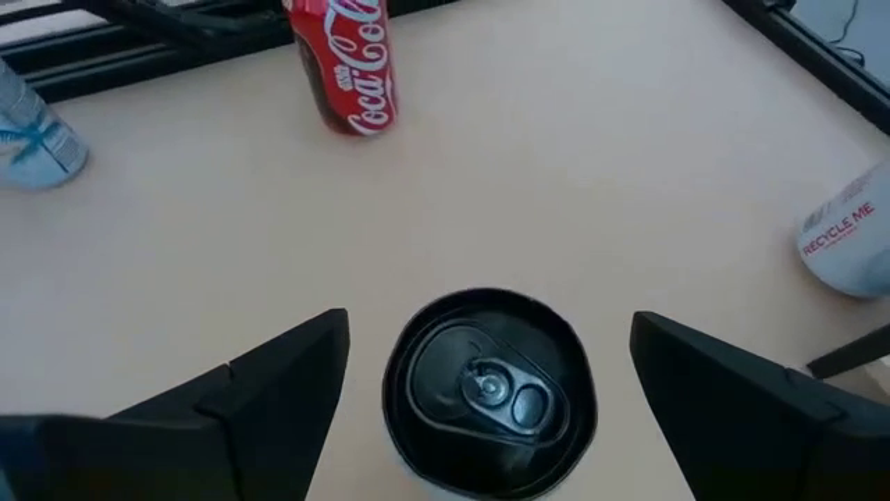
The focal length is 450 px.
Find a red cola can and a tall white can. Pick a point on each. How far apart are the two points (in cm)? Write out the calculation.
Red cola can: at (341, 27), depth ≈ 27.8 cm
Tall white can: at (844, 230), depth ≈ 27.0 cm
Offset across the image ≈ 33.2 cm
Depth offset = 27.8 - 27.0 = 0.8 cm
Distance = √(offset across the image² + depth offset²) = √(33.2² + 0.8²) = 33.2 cm
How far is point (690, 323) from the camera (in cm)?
28.6
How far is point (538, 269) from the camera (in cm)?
30.5
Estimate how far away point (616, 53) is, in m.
0.420
